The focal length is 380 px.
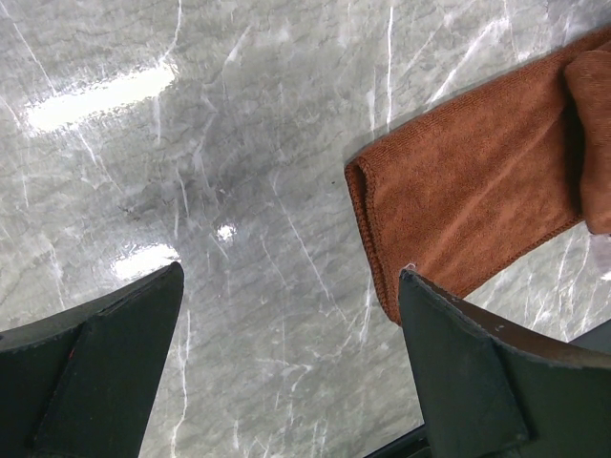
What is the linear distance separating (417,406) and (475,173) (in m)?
0.210

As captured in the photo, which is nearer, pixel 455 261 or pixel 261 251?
pixel 261 251

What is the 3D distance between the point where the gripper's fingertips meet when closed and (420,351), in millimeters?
57

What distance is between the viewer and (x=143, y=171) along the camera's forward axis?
0.208 meters

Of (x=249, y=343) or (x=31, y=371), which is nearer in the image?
(x=31, y=371)

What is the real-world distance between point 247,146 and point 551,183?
0.245 metres

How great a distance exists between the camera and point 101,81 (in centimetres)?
19.0

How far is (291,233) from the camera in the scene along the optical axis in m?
0.246

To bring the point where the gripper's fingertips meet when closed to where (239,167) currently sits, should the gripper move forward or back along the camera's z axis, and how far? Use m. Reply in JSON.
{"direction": "forward", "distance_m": 0.074}

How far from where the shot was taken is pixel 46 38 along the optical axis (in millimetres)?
178

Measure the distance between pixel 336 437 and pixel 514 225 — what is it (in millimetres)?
227

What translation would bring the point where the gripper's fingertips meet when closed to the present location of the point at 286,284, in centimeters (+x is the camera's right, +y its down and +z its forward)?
(-0.6, 1.9, 10.6)

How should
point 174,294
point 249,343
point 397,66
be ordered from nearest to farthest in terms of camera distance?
1. point 174,294
2. point 397,66
3. point 249,343

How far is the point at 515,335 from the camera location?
3.27 inches

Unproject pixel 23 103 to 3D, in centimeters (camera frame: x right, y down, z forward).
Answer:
(-13.8, -6.3, 18.2)

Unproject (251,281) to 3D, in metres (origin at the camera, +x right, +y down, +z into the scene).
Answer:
(-0.035, 0.033, 0.247)

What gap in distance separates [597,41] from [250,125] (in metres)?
0.267

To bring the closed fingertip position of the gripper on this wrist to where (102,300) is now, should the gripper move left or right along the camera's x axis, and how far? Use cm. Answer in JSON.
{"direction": "left", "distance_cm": 5.1}

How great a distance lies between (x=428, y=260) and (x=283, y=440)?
0.182 meters

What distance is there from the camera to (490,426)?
2.95 inches

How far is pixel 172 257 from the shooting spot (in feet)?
0.741

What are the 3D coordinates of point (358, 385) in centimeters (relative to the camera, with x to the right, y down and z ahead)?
(4.4, 12.5, 30.2)

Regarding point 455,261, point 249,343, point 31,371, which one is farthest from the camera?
point 455,261

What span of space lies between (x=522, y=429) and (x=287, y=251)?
0.192 meters

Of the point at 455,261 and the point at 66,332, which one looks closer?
the point at 66,332

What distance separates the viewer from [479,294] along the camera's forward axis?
1.037 feet

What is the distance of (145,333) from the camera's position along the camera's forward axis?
0.116m
